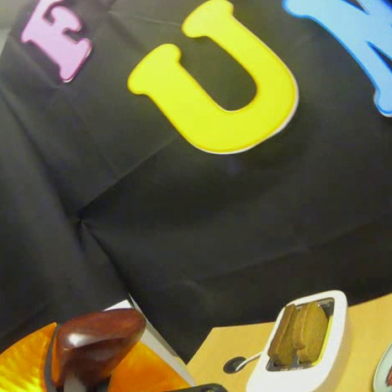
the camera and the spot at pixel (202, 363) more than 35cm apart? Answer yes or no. yes
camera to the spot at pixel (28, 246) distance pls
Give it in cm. roughly 69.9cm
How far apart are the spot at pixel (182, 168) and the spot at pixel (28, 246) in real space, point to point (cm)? roughly 54.9cm
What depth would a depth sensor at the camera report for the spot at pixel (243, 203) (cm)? roughly 56.7cm
